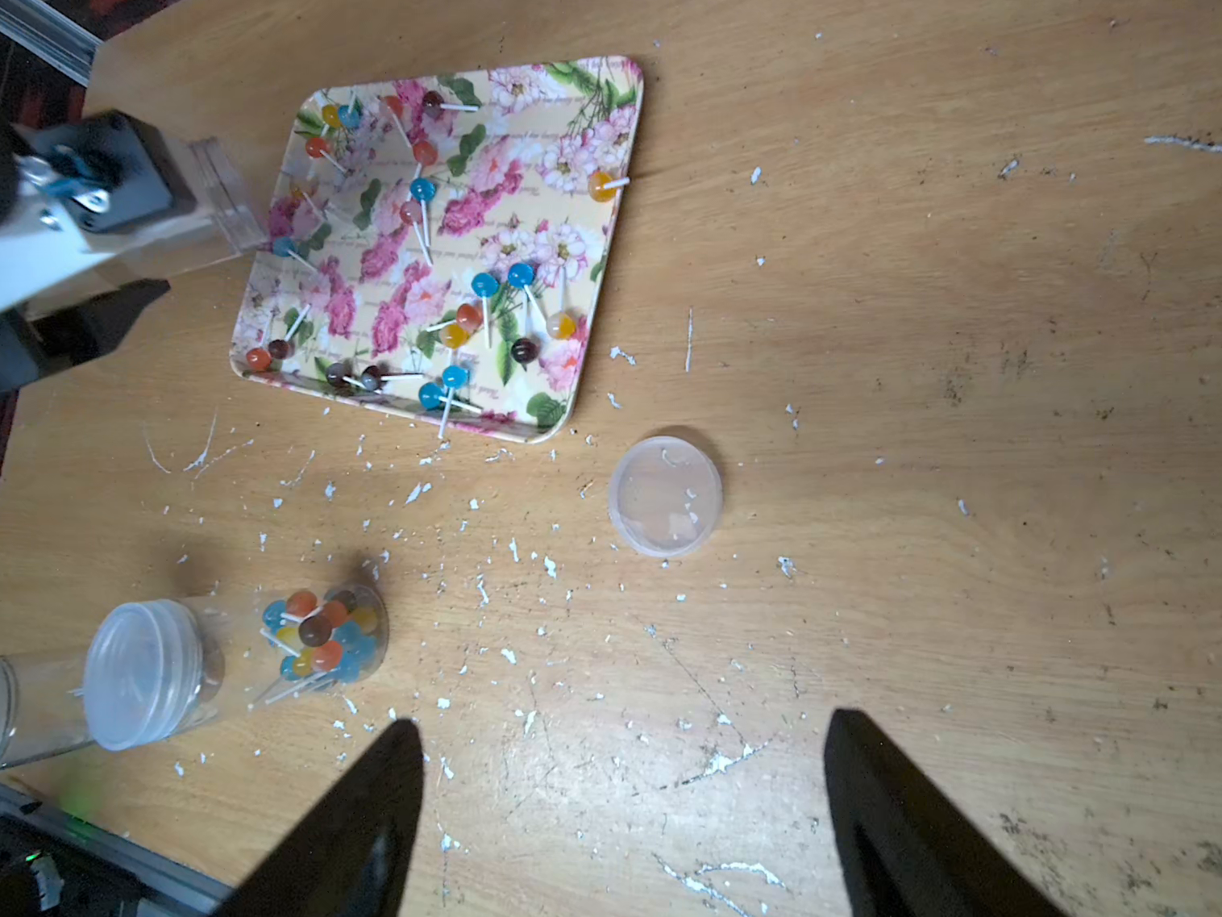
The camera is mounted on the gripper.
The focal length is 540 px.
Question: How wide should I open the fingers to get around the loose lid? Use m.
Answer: 0.059 m

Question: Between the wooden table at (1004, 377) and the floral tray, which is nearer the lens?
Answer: The wooden table

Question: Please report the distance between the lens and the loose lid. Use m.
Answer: 0.268 m

